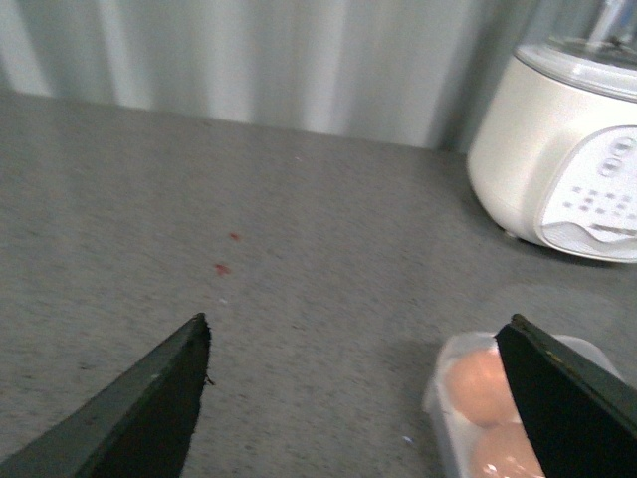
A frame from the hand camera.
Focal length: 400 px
Does the gap between the lens and point (20, 404) exceed 17 inches? True or false? False.
Need the camera-distance difference: point (136, 67) minus point (125, 376). A rough figure will do. Answer in a sentence. It's 19 inches farther away.
What depth would a depth sensor at the camera report for point (355, 398)? A rough figure will do. Tell me briefly. Looks like 10 inches.
Is it point (210, 406) or point (232, 337) that's farther from the camera? Answer in a sentence. It's point (232, 337).
Estimate depth: point (428, 408). A rough figure will do. Tell me briefly. Somewhere near 10 inches.
Estimate how far point (232, 337) lies from point (428, 408) in the physical scene. A rough figure will do. Tell me briefly. Around 5 inches, point to point.
